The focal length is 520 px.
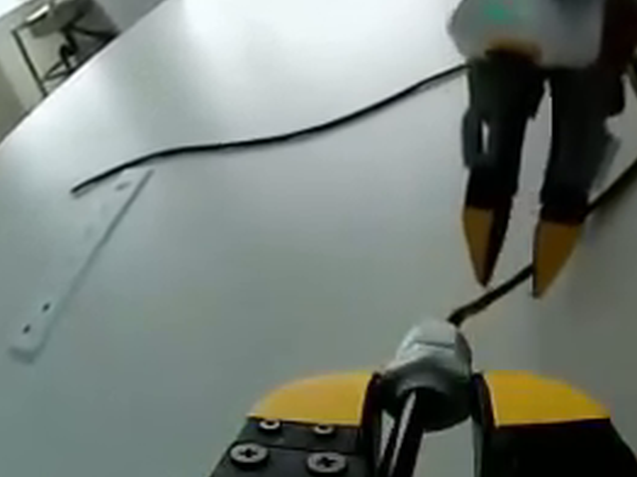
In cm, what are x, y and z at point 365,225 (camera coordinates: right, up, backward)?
(4.0, 1.1, -43.3)

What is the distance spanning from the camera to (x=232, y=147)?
612 millimetres

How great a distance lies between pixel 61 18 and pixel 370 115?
3.09 m

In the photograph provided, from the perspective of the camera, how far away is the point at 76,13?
2.79 m

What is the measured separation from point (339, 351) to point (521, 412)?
266 mm

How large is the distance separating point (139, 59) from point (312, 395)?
1122 mm

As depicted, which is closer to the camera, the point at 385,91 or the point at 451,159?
the point at 451,159

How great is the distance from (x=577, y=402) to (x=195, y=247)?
43.8 cm

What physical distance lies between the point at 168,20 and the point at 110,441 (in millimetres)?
1179

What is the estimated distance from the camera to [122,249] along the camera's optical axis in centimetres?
53.2

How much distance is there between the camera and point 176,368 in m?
0.39

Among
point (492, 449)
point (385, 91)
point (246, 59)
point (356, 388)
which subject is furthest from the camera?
point (246, 59)

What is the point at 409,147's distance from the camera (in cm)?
49.1

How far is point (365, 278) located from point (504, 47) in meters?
0.22

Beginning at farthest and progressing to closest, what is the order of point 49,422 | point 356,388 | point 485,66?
point 49,422 → point 485,66 → point 356,388

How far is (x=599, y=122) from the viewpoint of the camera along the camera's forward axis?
0.23 m

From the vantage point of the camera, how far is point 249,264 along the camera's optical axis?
44.9cm

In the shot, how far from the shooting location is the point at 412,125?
51.7 cm

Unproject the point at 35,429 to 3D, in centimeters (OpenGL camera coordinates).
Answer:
(-25.6, -17.7, -38.6)

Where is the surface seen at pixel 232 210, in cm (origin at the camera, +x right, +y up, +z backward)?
(-8.7, 2.6, -51.5)

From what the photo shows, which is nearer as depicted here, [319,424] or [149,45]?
[319,424]

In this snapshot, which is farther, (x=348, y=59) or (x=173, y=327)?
(x=348, y=59)

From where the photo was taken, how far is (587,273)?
31.7 centimetres
